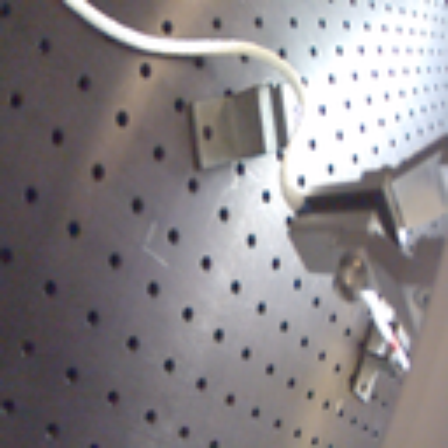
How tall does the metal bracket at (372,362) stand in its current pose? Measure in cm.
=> 1.8
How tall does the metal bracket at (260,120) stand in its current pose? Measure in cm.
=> 2.8
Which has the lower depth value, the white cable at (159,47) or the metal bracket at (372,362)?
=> white cable
